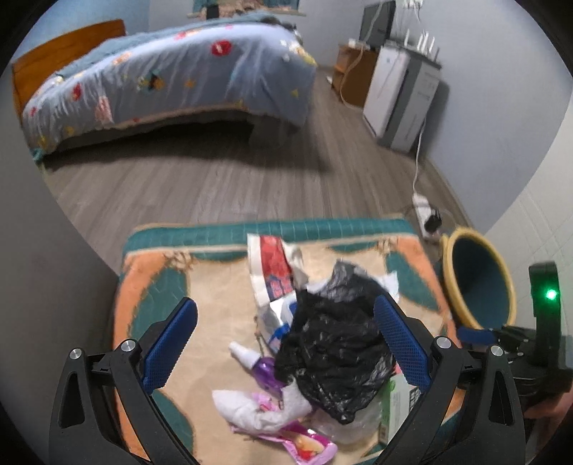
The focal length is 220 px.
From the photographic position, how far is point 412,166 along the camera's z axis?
3.321ft

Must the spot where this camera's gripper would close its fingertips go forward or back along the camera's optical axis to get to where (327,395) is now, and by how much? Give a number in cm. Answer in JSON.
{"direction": "forward", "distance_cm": 2.0}

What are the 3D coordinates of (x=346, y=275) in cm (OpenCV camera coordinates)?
(6.4, 4.3, 23.0)

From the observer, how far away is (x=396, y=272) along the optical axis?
31.7cm

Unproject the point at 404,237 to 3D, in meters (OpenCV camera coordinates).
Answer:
(0.211, 0.003, 0.356)

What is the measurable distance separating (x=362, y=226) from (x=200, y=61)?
0.80 metres

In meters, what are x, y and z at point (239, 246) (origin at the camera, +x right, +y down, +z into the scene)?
(-0.068, 0.016, 0.312)

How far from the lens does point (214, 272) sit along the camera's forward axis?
0.29 m

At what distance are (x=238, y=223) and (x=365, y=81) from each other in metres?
1.61

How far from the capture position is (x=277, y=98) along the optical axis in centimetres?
66.6

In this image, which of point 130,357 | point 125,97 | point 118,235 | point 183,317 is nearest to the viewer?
point 130,357

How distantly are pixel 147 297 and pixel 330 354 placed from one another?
9.66 inches

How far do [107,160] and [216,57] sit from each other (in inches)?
28.74

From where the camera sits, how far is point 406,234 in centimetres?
36.1

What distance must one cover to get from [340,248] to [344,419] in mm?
246

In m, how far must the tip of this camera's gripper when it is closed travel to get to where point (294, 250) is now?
0.16

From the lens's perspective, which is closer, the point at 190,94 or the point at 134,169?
the point at 190,94

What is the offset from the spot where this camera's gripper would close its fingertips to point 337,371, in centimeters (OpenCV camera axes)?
(4.6, 8.9, 3.8)

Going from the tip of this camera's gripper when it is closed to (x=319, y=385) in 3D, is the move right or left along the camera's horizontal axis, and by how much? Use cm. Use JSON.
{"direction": "right", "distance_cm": 2.8}

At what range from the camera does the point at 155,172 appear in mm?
746

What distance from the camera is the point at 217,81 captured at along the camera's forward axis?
2.053 ft

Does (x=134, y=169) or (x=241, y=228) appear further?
(x=134, y=169)

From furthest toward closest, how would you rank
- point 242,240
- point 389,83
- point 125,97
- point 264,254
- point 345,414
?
point 389,83 → point 125,97 → point 242,240 → point 264,254 → point 345,414

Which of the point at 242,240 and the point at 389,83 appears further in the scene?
the point at 389,83

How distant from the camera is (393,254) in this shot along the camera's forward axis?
334 mm

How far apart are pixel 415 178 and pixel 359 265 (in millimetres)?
885

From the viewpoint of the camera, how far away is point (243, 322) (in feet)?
0.86
